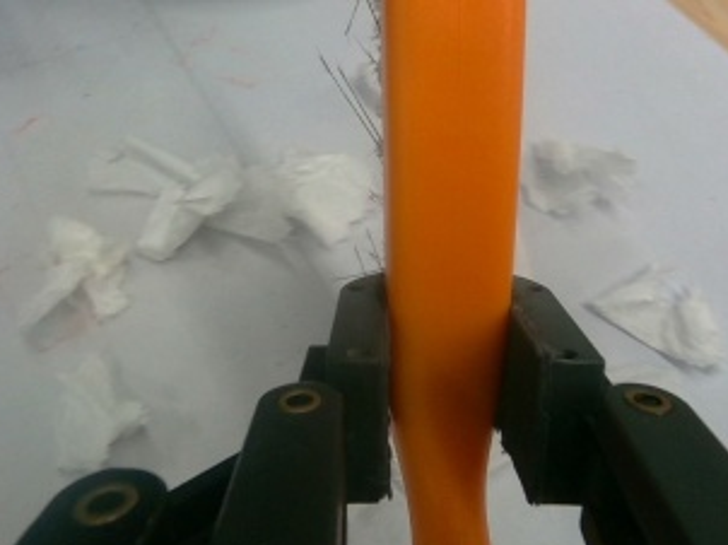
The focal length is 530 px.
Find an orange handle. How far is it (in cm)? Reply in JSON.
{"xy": [454, 39], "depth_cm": 7.7}
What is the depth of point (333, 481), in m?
0.056
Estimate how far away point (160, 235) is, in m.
0.221
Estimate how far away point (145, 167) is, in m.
0.243
